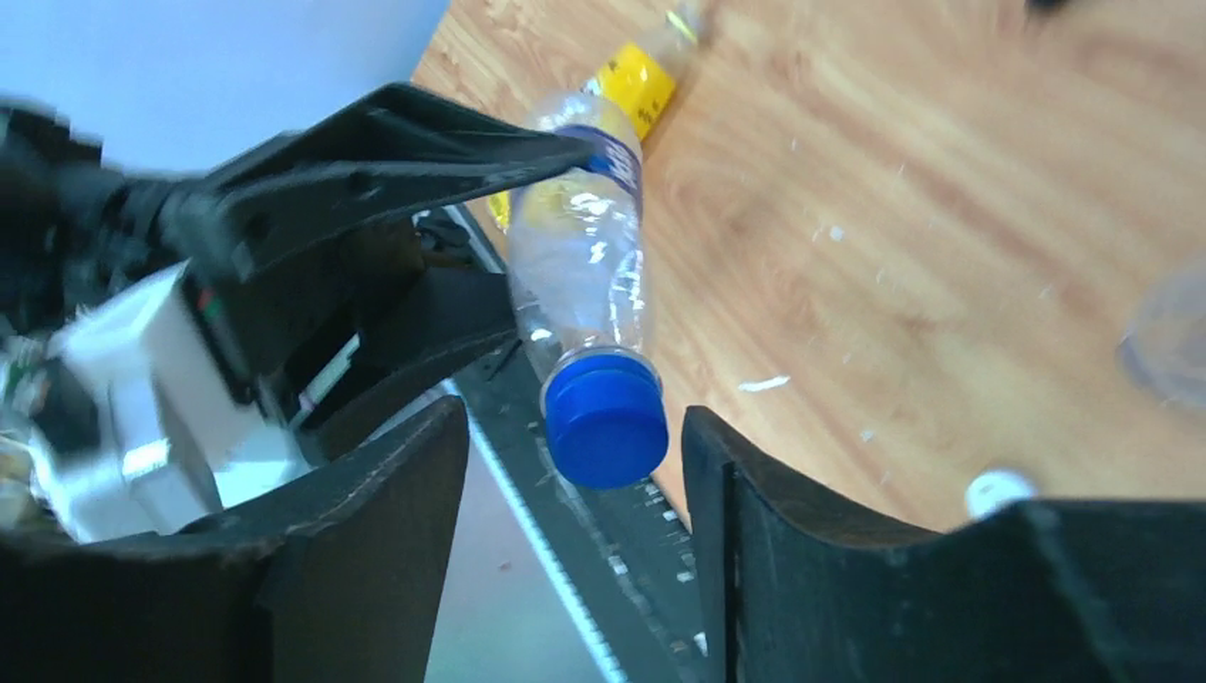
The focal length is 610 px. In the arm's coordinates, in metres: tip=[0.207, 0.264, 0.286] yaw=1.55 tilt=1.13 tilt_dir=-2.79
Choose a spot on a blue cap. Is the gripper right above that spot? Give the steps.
Blue cap: pixel (605, 413)
Spot straight below the gripper: (572, 411)
Gap right in the picture ≈ 0.010 m
Gap up in the picture ≈ -0.001 m
Picture right, in the arm's axes = (cos(yaw), sin(yaw)) = (cos(1.55), sin(1.55)) = (0.021, 1.000)
Picture up, in the arm's axes = (-sin(yaw), cos(yaw)) = (-1.000, 0.021)
Move = gap right × picture right + gap up × picture up = 0.010 × (0.021, 1.000) + (-0.001) × (-1.000, 0.021) = (0.001, 0.010) m
New position = tip + move = (0.207, 0.264) + (0.001, 0.010) = (0.208, 0.274) m
Length of the move = √(0.001² + 0.010²) = 0.010 m
Lined up (within 0.02 m)? 0.010 < 0.02, so yes
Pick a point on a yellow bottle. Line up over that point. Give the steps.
Yellow bottle: pixel (646, 67)
Spot straight below the gripper: (572, 411)
Gap right in the picture ≈ -0.131 m, after correcting for the viewing angle (in raw pixels, the point is right of the landing spot)
Gap up in the picture ≈ 0.250 m
Picture right, in the arm's axes = (cos(yaw), sin(yaw)) = (cos(1.55), sin(1.55)) = (0.021, 1.000)
Picture up, in the arm's axes = (-sin(yaw), cos(yaw)) = (-1.000, 0.021)
Move = gap right × picture right + gap up × picture up = -0.131 × (0.021, 1.000) + 0.250 × (-1.000, 0.021) = (-0.253, -0.126) m
New position = tip + move = (0.207, 0.264) + (-0.253, -0.126) = (-0.046, 0.138) m
Length of the move = √((-0.253)² + (-0.126)²) = 0.283 m
Lined up to begin with (within 0.02 m)? 0.283 ≥ 0.02, so no
